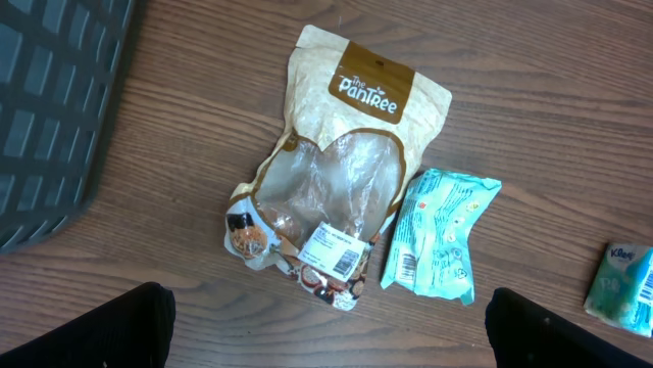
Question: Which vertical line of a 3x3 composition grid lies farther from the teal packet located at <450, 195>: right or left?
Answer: left

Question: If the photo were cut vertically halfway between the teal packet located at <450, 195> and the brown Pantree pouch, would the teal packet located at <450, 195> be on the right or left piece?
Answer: right

